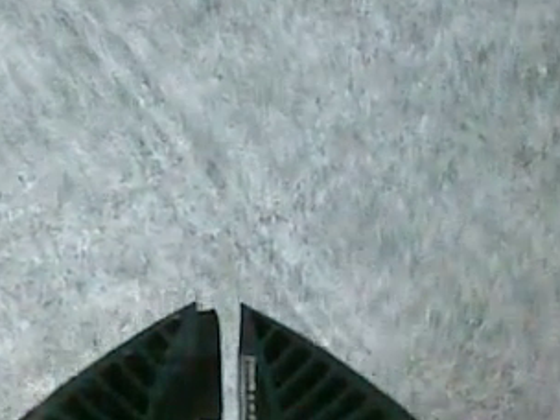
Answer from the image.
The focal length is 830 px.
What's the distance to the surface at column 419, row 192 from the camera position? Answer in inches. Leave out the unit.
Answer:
8.3
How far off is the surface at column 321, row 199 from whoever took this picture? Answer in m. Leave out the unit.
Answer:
0.214
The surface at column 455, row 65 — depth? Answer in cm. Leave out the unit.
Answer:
19.7
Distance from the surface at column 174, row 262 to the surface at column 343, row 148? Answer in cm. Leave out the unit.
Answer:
5.6
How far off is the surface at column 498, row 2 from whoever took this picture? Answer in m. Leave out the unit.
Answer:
0.190
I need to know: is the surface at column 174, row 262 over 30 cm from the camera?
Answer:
no
